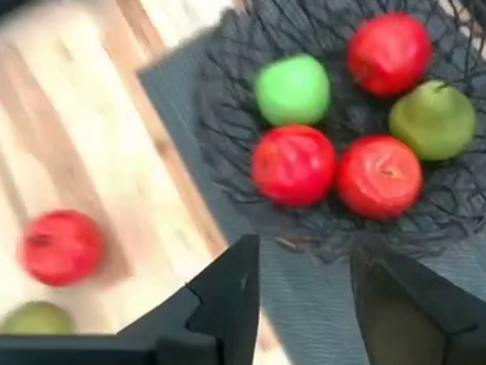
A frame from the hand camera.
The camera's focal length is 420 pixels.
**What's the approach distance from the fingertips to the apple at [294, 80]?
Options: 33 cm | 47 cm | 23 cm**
33 cm

